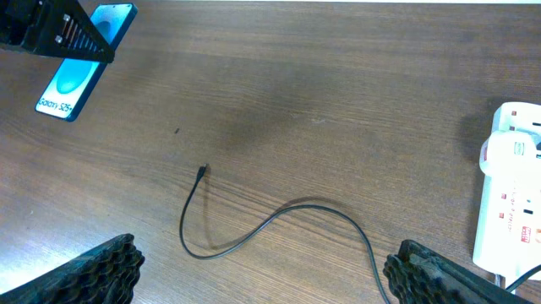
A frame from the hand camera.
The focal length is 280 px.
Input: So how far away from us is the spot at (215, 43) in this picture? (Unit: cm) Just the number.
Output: 56.3
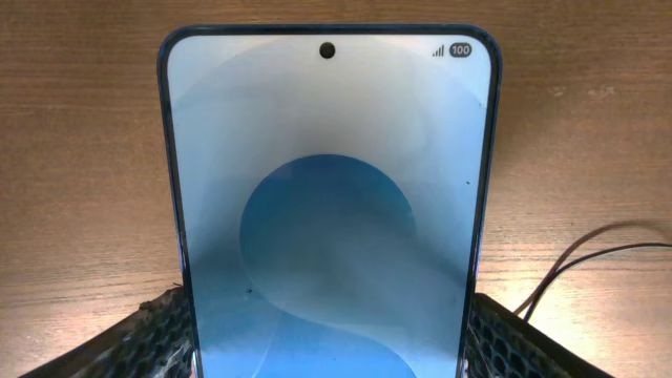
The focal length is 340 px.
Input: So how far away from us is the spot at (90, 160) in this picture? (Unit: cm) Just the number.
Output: 27.2
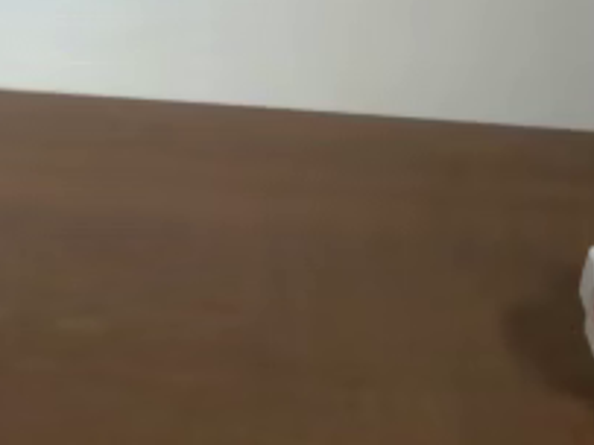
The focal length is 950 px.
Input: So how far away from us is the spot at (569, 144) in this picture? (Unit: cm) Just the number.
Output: 61.3
